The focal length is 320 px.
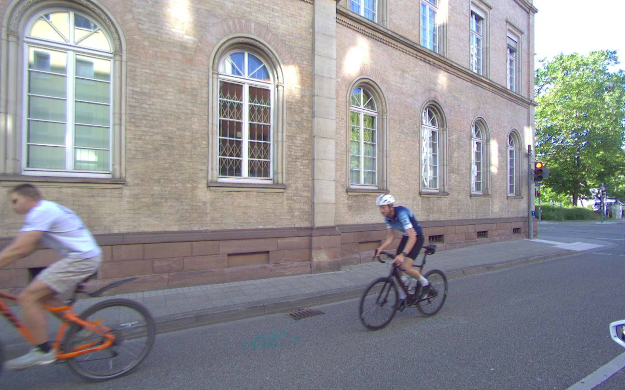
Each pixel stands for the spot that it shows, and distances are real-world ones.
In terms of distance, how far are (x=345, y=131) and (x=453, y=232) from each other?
5.48 meters

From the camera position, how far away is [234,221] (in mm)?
6178

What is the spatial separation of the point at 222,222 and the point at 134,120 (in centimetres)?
223

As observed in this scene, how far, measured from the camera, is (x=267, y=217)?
6.49 m

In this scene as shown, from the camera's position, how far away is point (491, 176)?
1261 cm

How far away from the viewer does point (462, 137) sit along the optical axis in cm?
1126

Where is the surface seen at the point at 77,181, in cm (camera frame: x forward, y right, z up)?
(500, -370, 24)

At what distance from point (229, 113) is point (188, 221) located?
7.57ft

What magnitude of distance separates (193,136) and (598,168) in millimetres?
48733

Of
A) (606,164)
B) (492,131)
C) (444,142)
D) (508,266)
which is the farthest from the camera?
(606,164)

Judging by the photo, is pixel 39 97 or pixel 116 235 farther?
pixel 39 97

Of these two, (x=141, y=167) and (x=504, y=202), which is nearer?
(x=141, y=167)

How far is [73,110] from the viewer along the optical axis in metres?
5.61

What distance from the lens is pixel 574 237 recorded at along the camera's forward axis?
46.9ft

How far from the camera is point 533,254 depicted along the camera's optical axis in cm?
949

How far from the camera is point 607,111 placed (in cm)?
2678

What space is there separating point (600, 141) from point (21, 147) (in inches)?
1546

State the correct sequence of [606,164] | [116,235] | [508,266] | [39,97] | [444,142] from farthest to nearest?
[606,164] > [444,142] > [508,266] > [39,97] > [116,235]

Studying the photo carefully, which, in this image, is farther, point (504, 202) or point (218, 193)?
point (504, 202)

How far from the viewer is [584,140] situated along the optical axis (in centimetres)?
3106

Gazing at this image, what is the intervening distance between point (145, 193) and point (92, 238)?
9.99ft

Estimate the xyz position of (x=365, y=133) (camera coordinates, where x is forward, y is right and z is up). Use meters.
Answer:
(9.02, 1.42, 1.74)

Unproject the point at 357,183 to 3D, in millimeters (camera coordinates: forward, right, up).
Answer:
(8399, 1114, 340)
